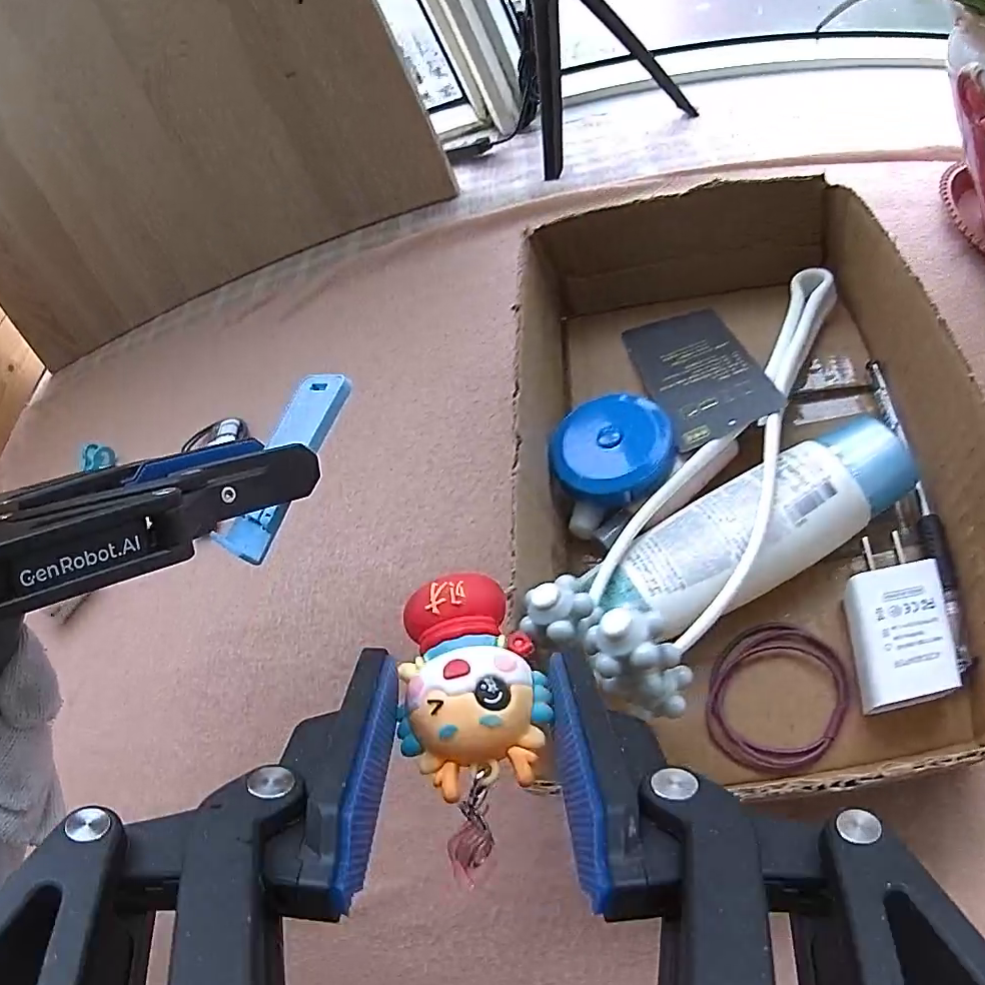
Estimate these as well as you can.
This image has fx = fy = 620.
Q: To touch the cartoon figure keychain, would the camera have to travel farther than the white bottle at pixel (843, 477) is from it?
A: No.
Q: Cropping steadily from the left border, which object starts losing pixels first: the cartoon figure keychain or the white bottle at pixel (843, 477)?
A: The cartoon figure keychain.
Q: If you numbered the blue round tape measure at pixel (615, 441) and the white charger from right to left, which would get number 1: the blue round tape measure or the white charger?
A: The white charger.
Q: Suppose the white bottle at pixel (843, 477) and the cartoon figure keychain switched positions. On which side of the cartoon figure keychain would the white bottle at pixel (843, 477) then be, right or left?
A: Left.
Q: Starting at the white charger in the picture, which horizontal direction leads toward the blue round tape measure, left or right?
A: Left.
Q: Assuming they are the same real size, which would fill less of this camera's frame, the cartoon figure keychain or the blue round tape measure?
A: The blue round tape measure.
